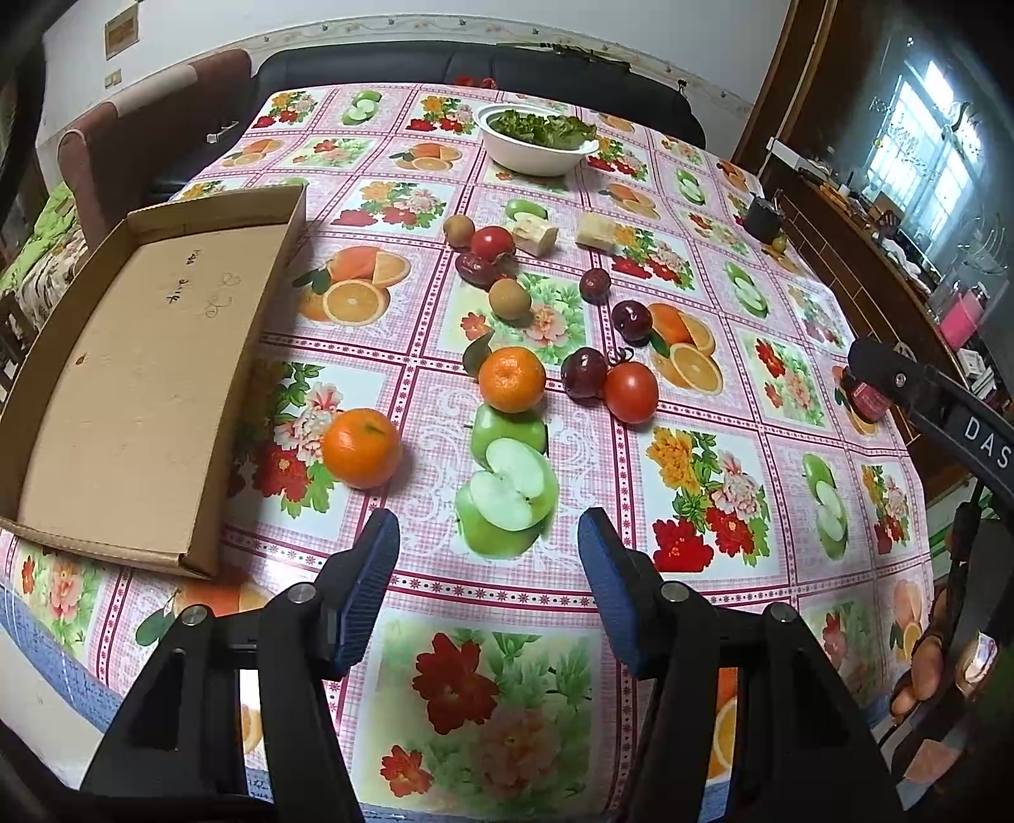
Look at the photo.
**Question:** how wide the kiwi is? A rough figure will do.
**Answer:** 3 cm.

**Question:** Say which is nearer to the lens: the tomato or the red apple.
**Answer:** The tomato.

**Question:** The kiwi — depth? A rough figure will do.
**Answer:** 23 cm.

